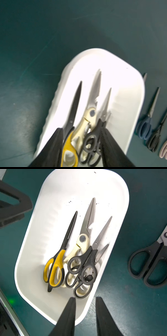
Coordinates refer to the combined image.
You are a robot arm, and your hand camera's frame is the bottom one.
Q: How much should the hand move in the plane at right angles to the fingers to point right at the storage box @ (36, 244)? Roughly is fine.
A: left 0.10 metres / up 0.01 metres
